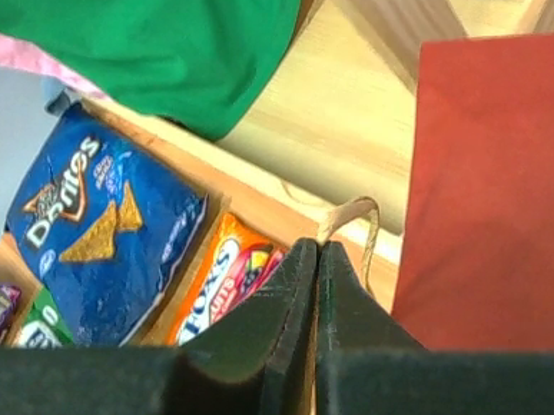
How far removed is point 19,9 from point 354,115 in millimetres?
302

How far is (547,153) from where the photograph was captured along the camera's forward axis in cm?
19.3

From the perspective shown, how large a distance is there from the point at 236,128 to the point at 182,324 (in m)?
0.187

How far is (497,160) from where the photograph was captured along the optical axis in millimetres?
200

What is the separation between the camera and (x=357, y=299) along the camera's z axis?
0.326 ft

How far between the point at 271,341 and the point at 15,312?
63.9 centimetres

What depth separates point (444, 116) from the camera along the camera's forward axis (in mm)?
215

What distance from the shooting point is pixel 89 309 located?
53.5 cm

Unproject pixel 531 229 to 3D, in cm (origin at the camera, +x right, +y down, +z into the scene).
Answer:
(8.9, 0.8, 18.7)

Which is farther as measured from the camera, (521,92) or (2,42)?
(2,42)

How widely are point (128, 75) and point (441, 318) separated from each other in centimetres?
42.6

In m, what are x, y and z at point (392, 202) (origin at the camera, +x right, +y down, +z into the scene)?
(0.087, -0.004, 0.410)

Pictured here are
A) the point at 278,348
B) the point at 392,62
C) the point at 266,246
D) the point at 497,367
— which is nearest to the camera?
the point at 497,367

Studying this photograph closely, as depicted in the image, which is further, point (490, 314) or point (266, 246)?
point (266, 246)

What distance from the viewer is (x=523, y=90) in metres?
0.206

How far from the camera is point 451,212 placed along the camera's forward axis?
19.9 cm

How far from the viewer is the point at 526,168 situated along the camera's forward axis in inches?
7.65

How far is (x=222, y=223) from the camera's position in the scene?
50.4 cm

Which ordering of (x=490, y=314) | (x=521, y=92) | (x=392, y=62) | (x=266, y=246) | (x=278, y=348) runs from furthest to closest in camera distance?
(x=266, y=246) → (x=392, y=62) → (x=521, y=92) → (x=490, y=314) → (x=278, y=348)

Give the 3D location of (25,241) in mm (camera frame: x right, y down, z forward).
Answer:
(-275, 36, 650)

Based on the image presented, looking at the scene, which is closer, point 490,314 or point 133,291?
point 490,314

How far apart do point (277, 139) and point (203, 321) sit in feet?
0.552

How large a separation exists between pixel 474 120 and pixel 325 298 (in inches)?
5.40
